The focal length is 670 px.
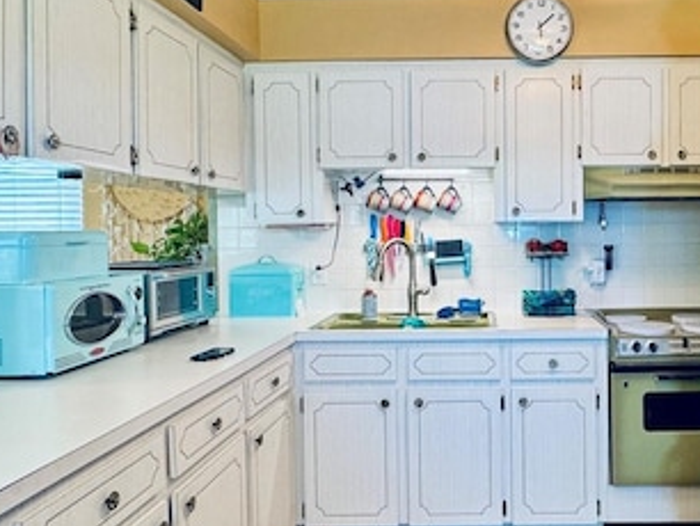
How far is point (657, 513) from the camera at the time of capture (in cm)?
266

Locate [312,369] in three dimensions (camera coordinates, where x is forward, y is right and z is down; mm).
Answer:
(2896, -137, 452)

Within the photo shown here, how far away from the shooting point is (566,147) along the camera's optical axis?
9.72ft

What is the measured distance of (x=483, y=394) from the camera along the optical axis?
277 cm

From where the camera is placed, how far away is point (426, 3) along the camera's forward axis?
3078 mm

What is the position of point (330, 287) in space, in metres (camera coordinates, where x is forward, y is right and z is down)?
(3.49, -0.07, 0.12)

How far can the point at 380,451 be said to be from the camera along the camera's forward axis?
2.86m

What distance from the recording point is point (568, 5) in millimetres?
2948

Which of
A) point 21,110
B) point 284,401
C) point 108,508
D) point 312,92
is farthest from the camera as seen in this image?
point 312,92

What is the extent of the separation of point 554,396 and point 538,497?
1.44 feet

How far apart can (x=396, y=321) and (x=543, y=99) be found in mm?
1249

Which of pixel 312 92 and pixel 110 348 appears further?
pixel 312 92

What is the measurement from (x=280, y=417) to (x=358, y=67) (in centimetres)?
162

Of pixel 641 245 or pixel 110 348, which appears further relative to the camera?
pixel 641 245

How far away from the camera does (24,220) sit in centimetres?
239

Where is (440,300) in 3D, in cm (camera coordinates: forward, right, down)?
(336, 47, 19)

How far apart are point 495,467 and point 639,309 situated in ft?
3.60

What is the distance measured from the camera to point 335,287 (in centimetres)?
349

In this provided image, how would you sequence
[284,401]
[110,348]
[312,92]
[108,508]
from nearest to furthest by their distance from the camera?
[108,508]
[110,348]
[284,401]
[312,92]

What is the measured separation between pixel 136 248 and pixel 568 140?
1926mm

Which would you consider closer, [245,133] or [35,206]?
[35,206]

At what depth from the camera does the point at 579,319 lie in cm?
296

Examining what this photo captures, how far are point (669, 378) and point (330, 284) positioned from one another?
1715mm
